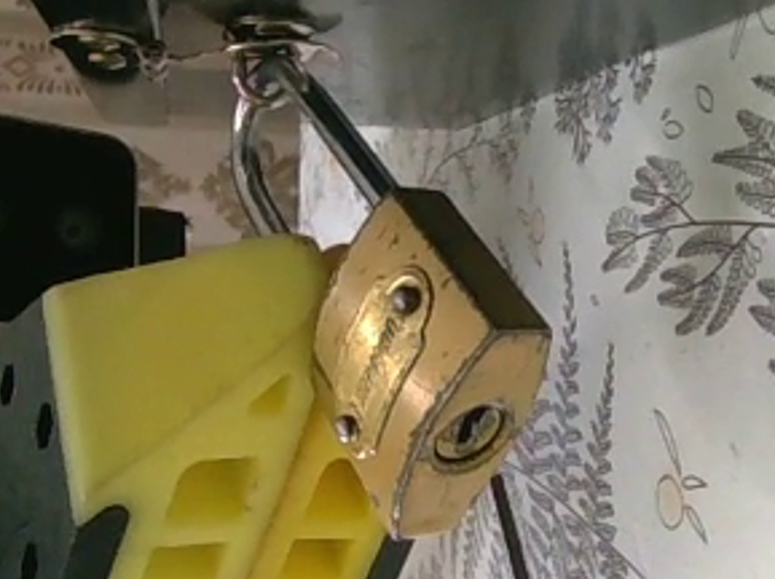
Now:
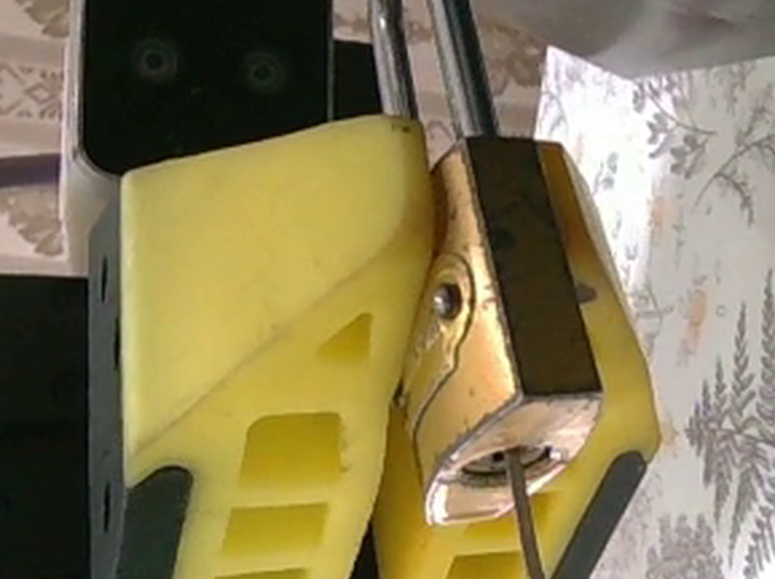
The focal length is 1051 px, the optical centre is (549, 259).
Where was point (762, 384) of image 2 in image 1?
hidden
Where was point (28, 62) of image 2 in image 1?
out of view
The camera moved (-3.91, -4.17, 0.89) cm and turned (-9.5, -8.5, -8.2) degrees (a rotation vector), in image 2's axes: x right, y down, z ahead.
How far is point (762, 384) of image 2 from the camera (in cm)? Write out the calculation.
Match in image 1: hidden, so can't triangulate
Depth ≈ 26.4 cm
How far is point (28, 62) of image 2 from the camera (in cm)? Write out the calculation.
Match in image 1: out of view, so can't triangulate
Depth ≈ 64.7 cm
